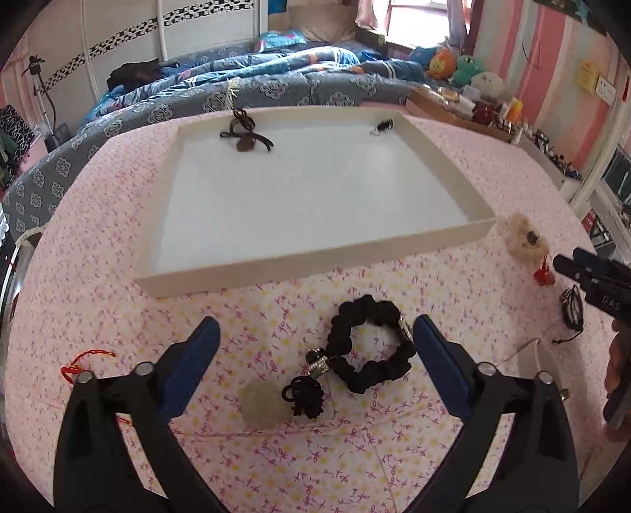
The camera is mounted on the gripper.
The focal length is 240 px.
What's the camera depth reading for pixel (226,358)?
About 5.7 inches.
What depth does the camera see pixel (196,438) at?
About 4.3 inches.
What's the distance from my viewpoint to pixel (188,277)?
About 6.0 inches.
